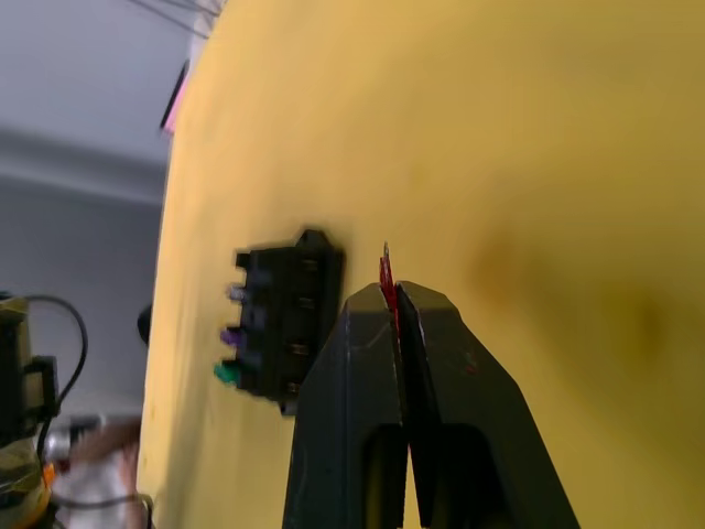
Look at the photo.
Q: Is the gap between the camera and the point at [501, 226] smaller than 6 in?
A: Yes
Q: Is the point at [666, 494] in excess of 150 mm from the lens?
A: No
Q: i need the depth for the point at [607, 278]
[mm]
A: I'd say 86 mm.
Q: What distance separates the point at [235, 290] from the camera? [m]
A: It's about 0.191 m away.
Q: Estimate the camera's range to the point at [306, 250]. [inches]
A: Approximately 6.8 in.
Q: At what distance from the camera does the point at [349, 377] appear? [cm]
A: Maybe 6.4 cm.
